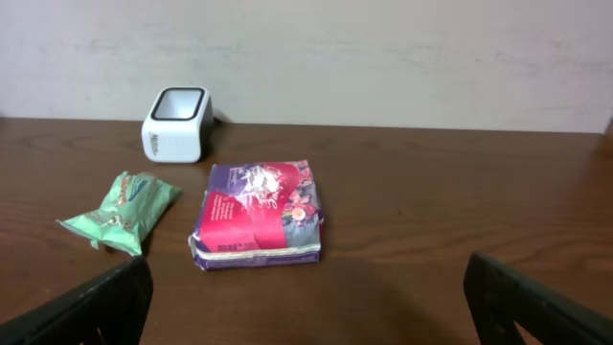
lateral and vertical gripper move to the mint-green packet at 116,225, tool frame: left by 19 cm, down by 11 cm
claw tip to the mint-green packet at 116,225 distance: 29 cm
